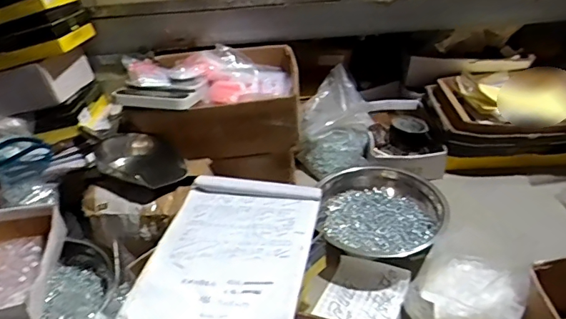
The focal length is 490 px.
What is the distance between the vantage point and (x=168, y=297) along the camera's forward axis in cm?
62.8

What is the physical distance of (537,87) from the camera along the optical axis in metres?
1.170

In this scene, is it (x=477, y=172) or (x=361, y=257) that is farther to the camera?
(x=477, y=172)

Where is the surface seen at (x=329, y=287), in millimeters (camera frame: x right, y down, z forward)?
(79, 216, 826)

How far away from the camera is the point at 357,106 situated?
108.6 cm

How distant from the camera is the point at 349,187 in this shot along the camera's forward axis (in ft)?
3.330

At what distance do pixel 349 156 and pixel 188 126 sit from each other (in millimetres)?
373

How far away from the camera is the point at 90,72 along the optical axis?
1.068 metres

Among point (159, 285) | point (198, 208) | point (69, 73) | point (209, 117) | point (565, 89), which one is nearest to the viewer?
point (159, 285)

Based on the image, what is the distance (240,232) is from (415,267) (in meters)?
0.307

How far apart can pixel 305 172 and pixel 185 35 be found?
405mm

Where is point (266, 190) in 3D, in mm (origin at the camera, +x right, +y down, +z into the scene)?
(-26, 51, 796)

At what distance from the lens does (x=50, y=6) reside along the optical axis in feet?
2.906

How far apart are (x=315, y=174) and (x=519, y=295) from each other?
49.6 centimetres

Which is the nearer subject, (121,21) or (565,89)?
(121,21)

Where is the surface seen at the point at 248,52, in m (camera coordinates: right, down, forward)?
(-0.077, -0.238, 1.087)

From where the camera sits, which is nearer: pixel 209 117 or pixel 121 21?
pixel 209 117

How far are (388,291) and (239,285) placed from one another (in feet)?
0.991

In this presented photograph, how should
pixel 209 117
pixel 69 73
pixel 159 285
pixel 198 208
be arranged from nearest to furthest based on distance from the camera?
pixel 159 285 < pixel 198 208 < pixel 209 117 < pixel 69 73

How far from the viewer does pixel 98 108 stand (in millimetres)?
1133

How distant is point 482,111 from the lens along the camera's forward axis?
1125 millimetres

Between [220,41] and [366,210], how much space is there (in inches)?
19.87

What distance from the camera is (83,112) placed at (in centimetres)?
104.5
